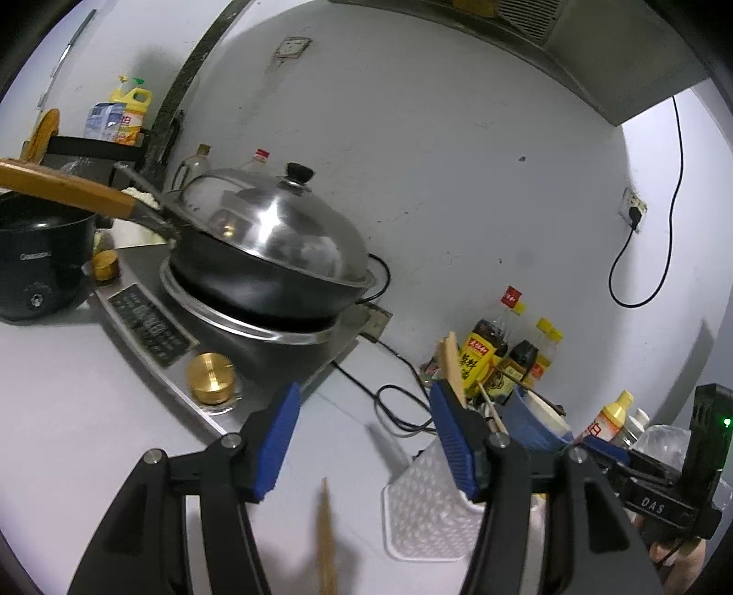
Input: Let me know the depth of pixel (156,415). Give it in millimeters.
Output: 215 millimeters
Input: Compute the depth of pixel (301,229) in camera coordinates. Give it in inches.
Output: 11.3 inches
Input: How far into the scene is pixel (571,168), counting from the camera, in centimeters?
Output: 45.7 centimeters
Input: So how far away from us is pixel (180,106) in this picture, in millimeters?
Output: 585 millimeters
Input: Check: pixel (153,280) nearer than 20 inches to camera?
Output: yes
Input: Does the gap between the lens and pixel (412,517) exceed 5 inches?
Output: yes
